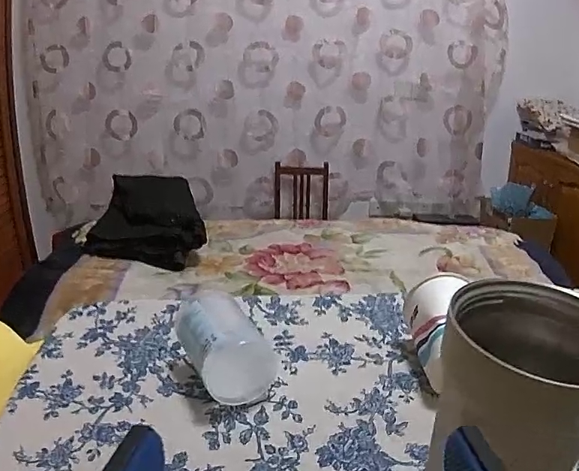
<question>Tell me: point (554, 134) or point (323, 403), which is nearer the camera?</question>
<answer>point (323, 403)</answer>
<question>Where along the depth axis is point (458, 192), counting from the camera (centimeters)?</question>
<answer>220.5</answer>
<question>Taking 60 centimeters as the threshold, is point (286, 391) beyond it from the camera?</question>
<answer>no</answer>
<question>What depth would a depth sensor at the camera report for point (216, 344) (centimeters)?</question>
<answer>30.5</answer>
